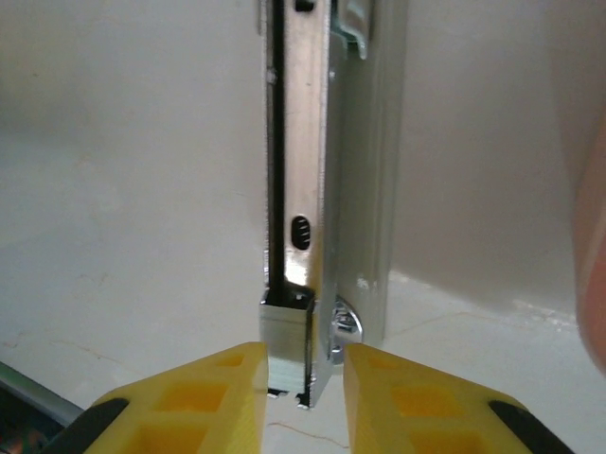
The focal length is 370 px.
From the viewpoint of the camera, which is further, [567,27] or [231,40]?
[231,40]

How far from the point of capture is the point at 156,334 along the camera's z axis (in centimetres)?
17.9

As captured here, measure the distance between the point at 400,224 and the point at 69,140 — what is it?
0.147 metres

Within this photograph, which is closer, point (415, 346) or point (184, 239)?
point (415, 346)

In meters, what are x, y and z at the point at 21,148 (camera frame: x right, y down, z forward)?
(-0.137, -0.039, 0.180)

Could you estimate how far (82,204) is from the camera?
17.3 cm

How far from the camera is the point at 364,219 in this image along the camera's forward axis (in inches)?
4.44

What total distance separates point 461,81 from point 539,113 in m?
0.020

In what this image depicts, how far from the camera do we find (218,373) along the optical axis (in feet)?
0.240

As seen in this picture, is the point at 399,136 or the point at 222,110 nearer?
the point at 399,136

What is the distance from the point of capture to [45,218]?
0.622 ft

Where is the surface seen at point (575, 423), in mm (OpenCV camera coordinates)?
(79, 57, 107)

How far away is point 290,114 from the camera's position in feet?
0.278

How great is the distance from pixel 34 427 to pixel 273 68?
32.1cm

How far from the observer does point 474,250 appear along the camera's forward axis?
4.10 inches

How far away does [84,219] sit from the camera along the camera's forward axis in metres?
0.176

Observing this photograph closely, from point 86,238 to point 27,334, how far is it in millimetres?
114
